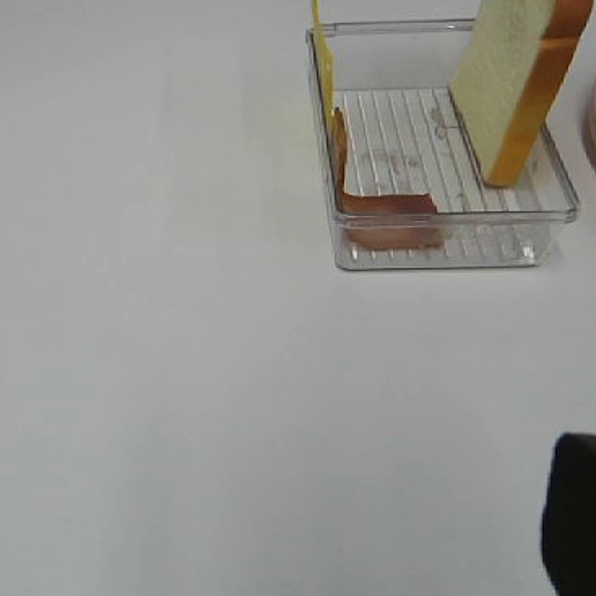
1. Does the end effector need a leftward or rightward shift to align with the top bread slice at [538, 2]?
right
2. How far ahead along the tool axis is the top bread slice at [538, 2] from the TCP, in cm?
about 36.9 cm
